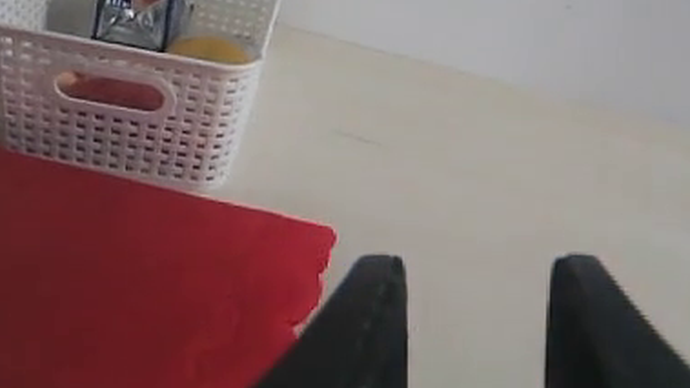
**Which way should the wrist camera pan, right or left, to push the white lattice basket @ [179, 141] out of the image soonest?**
right

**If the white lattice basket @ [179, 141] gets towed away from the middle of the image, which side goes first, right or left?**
left

